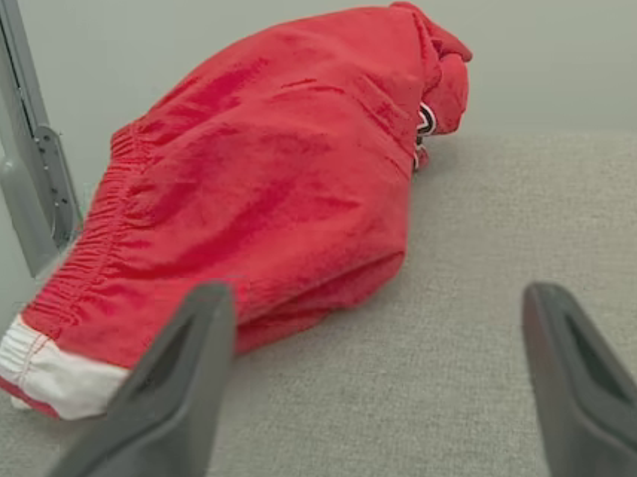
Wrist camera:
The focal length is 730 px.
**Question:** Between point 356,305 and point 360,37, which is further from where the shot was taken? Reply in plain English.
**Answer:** Ranking point 360,37 and point 356,305 by depth, the farther comes out as point 360,37.

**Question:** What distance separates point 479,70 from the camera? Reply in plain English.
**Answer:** The z-distance from the camera to point 479,70 is 0.823 metres.

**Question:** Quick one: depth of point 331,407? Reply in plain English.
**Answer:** Point 331,407 lies at roughly 0.288 metres from the camera.

